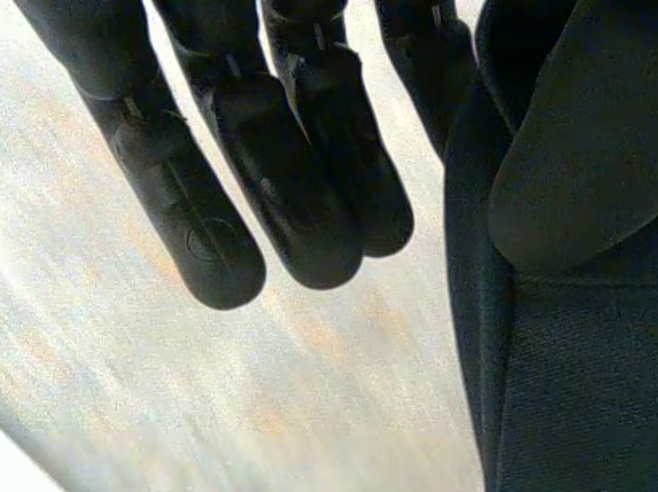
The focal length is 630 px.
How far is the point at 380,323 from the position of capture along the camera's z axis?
0.595m

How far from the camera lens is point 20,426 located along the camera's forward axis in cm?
61.7

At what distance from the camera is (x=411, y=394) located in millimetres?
578

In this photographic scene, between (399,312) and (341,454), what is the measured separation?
0.467 feet

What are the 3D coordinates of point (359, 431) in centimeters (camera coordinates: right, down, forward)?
(2.9, 17.3, 57.8)

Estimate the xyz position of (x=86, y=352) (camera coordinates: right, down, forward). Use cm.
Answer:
(-23.1, 10.4, 62.4)

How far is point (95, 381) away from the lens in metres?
0.618

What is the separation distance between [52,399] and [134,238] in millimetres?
171

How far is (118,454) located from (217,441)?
0.095m

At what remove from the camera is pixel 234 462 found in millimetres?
587

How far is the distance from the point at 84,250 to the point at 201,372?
0.169m

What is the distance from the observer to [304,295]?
1.999 feet

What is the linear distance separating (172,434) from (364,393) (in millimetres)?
184

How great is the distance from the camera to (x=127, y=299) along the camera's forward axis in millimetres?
629

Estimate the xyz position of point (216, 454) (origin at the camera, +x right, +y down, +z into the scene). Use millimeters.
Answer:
(-104, 195, 591)

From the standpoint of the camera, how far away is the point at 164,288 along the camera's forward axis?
0.627 m

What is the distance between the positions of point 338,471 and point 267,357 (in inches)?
4.94

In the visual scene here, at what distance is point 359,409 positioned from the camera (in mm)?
582
